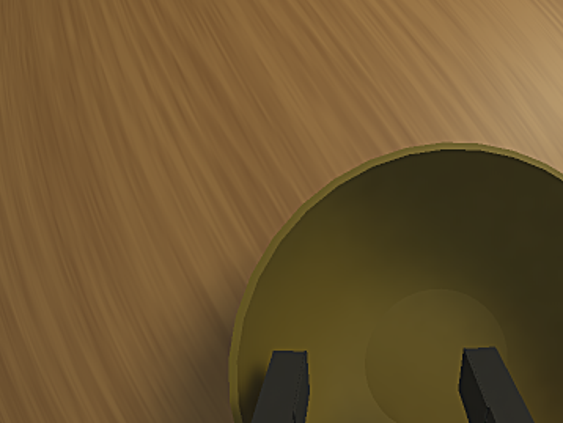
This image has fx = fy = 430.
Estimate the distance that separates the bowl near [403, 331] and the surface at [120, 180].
about 6.8 inches
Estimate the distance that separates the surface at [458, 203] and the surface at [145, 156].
about 6.6 inches
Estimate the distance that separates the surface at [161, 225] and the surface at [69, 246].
about 2.3 inches
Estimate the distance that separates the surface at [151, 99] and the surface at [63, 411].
about 7.3 inches
